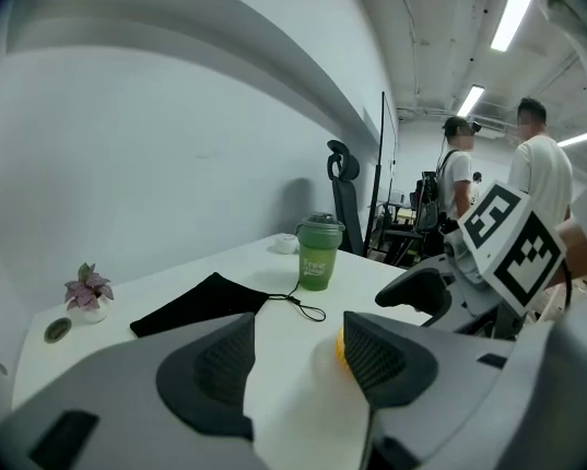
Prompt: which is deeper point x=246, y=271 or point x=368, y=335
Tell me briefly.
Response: Point x=246, y=271, by depth.

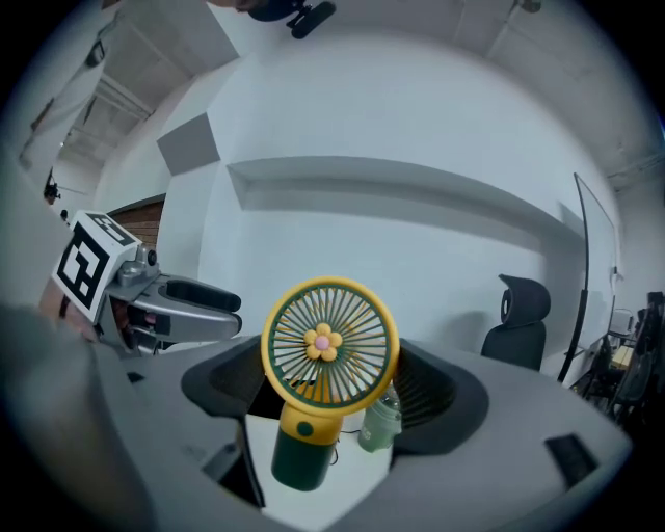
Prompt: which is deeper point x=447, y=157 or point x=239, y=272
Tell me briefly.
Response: Point x=239, y=272, by depth.

